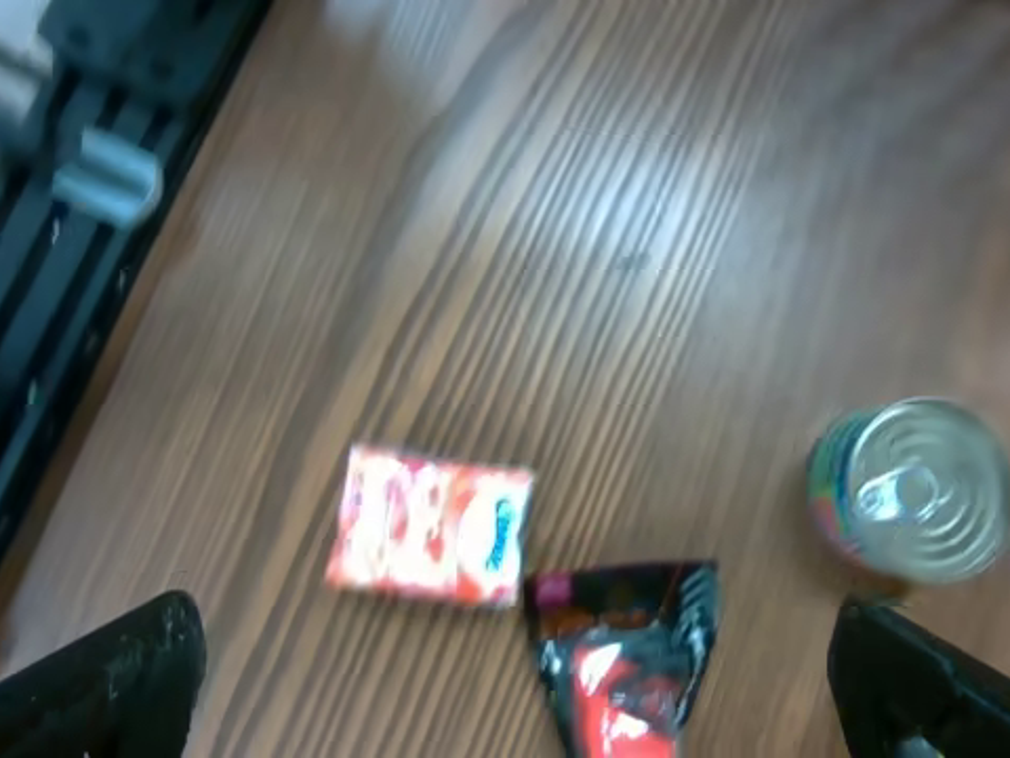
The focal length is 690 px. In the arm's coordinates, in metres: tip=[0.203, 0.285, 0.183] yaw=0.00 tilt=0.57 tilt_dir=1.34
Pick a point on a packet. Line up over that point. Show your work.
Packet: at (432, 512)
Going straight down, the gripper lands at: (454, 523)
Error right in the image ≈ -0.008 m
Error up in the image ≈ 0.004 m
Image right, in the arm's axes = (cos(yaw), sin(yaw)) = (cos(0.00), sin(0.00)) = (1.000, 0.000)
Image up, in the arm's axes = (-sin(yaw), cos(yaw)) = (0.000, 1.000)
Move = error right · image right + error up · image up = -0.008 · (1.000, 0.000) + 0.004 · (0.000, 1.000) = (-0.008, 0.004) m
Target = tip + move = (0.203, 0.285) + (-0.008, 0.004) = (0.195, 0.289) m
Distance to move = √((-0.008)² + 0.004²) = 0.009 m
Lined up before the move (within 0.02 m)? 0.009 < 0.02, so yes
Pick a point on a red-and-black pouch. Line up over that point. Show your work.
Red-and-black pouch: at (623, 617)
Going straight down, the gripper lands at: (454, 523)
Error right in the image ≈ 0.069 m
Error up in the image ≈ -0.039 m
Image right, in the arm's axes = (cos(yaw), sin(yaw)) = (cos(0.00), sin(0.00)) = (1.000, 0.000)
Image up, in the arm's axes = (-sin(yaw), cos(yaw)) = (0.000, 1.000)
Move = error right · image right + error up · image up = 0.069 · (1.000, 0.000) + (-0.039) · (0.000, 1.000) = (0.069, -0.039) m
Target = tip + move = (0.203, 0.285) + (0.069, -0.039) = (0.272, 0.246) m
Distance to move = √(0.069² + (-0.039)²) = 0.079 m
Lined up before the move (within 0.02 m)? 0.079 ≥ 0.02, so no
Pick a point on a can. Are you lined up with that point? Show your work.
Can: at (910, 474)
Going straight down, the gripper lands at: (454, 523)
Error right in the image ≈ 0.187 m
Error up in the image ≈ 0.019 m
Image right, in the arm's axes = (cos(yaw), sin(yaw)) = (cos(0.00), sin(0.00)) = (1.000, 0.000)
Image up, in the arm's axes = (-sin(yaw), cos(yaw)) = (0.000, 1.000)
Move = error right · image right + error up · image up = 0.187 · (1.000, 0.000) + 0.019 · (0.000, 1.000) = (0.187, 0.019) m
Target = tip + move = (0.203, 0.285) + (0.187, 0.019) = (0.390, 0.304) m
Distance to move = √(0.187² + 0.019²) = 0.188 m
Lined up (within 0.02 m)? 0.188 ≥ 0.02, so no
